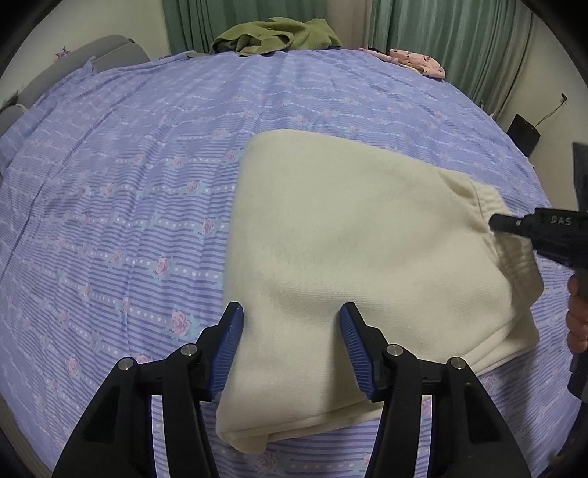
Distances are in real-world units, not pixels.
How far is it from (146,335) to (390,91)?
641 millimetres

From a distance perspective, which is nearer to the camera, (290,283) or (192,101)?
(290,283)

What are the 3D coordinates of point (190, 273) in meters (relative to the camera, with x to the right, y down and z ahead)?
(-0.093, 0.022, 0.193)

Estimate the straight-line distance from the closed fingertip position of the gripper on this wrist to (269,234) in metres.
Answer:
0.048

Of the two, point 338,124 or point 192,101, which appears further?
point 192,101

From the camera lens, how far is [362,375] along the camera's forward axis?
0.075m

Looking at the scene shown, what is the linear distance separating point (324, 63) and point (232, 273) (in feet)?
2.307

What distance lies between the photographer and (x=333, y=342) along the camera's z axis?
0.367ft

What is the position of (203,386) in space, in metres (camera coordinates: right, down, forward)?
(-0.029, 0.045, 0.061)

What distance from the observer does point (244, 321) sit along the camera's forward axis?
118mm

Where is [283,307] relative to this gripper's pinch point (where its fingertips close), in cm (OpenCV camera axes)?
(-0.4, -0.4, -1.2)

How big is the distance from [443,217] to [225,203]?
0.215m

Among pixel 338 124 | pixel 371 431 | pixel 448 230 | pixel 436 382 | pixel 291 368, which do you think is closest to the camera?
pixel 436 382

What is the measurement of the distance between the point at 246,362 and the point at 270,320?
0.027 metres

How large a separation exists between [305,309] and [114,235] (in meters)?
0.254

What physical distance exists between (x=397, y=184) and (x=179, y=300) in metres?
0.216

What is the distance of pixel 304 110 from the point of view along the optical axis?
0.325 meters

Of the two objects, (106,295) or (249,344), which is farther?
(106,295)

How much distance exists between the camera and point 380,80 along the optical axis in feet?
1.530

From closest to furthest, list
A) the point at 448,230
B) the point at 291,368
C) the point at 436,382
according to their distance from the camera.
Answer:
the point at 436,382, the point at 291,368, the point at 448,230

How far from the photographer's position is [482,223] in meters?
0.165

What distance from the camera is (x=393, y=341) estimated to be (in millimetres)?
116

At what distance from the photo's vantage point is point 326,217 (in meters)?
0.149

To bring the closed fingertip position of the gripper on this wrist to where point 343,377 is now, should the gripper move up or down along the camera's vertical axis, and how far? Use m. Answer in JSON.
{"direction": "down", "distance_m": 0.032}

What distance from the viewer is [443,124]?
13.90 inches

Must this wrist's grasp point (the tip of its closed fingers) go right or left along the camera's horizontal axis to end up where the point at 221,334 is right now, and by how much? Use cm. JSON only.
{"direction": "left", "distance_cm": 2.9}

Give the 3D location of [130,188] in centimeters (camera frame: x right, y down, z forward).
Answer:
(-22.5, -8.6, 24.9)
